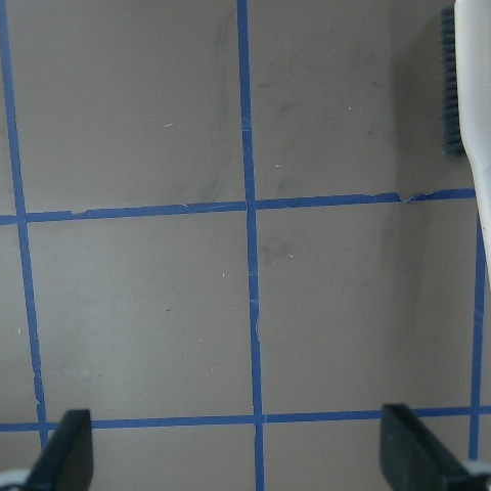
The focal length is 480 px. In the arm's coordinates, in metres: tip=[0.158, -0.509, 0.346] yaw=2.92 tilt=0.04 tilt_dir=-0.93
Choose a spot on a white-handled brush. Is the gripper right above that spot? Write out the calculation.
White-handled brush: pixel (473, 40)
Spot straight below the gripper: (222, 275)
Gap right in the picture ≈ 0.222 m
Gap up in the picture ≈ 0.212 m
Picture right, in the arm's axes = (cos(yaw), sin(yaw)) = (cos(2.92), sin(2.92)) = (-0.976, 0.220)
Picture up, in the arm's axes = (-sin(yaw), cos(yaw)) = (-0.220, -0.976)
Move = gap right · picture right + gap up · picture up = 0.222 · (-0.976, 0.220) + 0.212 · (-0.220, -0.976) = (-0.263, -0.158) m
Goal = tip + move = (0.158, -0.509) + (-0.263, -0.158) = (-0.105, -0.667) m
Distance to move = √((-0.263)² + (-0.158)²) = 0.307 m
Lined up (within 0.02 m)? 0.307 ≥ 0.02, so no
